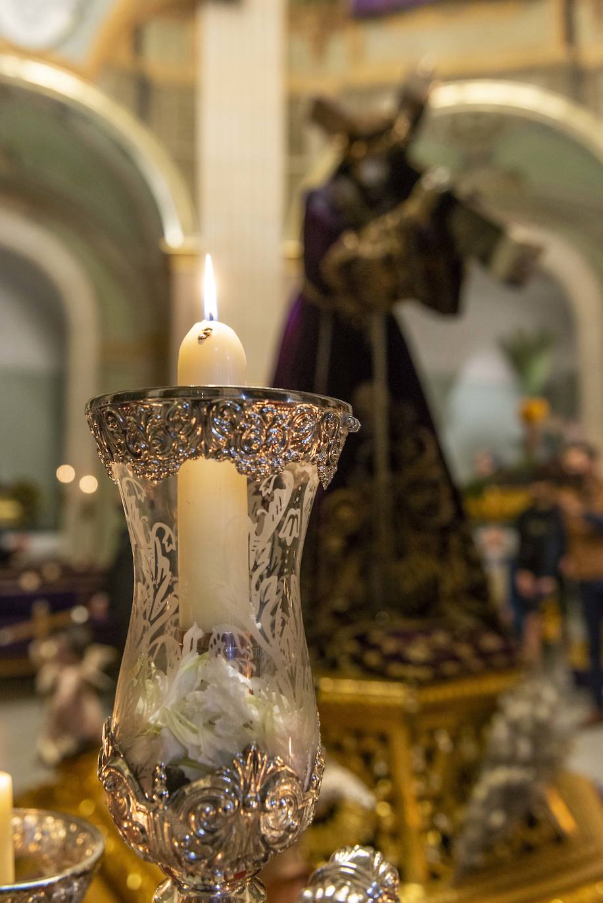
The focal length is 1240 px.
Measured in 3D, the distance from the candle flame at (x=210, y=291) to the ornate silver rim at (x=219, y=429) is 10.5 cm.
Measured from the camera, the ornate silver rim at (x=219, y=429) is 65.9 cm away.
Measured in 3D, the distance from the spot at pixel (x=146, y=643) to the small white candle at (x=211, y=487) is 9.3 cm.
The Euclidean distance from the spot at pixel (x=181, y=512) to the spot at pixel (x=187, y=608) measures 5.3 cm.
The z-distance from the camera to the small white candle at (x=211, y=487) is 68.0 cm.
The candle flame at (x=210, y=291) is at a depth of 72.4 cm.
